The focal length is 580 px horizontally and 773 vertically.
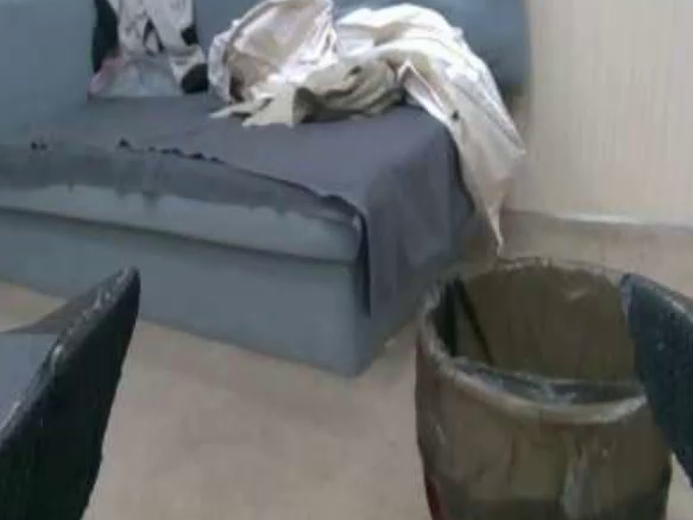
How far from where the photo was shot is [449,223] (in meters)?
1.171

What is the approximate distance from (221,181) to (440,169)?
0.407 metres

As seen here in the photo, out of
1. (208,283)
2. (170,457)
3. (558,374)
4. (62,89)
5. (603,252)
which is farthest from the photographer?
(62,89)

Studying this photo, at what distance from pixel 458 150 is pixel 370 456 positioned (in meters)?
0.527

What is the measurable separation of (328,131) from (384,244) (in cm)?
28.6

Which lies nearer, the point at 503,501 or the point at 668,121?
the point at 503,501

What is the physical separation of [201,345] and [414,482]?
20.98 inches

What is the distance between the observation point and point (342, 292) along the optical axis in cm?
97.1

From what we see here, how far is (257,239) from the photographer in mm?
1019

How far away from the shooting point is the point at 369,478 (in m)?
0.825

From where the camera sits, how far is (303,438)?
2.962ft

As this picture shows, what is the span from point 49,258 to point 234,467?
81.3 centimetres

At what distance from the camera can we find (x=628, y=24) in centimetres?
136.5

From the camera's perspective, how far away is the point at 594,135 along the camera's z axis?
1.455 metres

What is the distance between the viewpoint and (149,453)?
0.900 m

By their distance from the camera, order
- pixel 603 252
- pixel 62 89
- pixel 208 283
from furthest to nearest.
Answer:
1. pixel 62 89
2. pixel 603 252
3. pixel 208 283

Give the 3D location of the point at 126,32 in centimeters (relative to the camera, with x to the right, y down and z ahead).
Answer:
(-68.1, -52.8, 180.7)

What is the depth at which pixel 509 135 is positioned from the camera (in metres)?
1.273

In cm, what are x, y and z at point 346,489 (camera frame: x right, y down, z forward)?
(0.1, 24.1, 80.9)

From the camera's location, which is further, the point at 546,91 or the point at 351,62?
the point at 546,91

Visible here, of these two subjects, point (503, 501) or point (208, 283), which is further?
point (208, 283)

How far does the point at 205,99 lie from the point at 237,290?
633 mm

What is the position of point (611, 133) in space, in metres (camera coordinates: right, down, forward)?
(0.632, -0.223, 1.437)
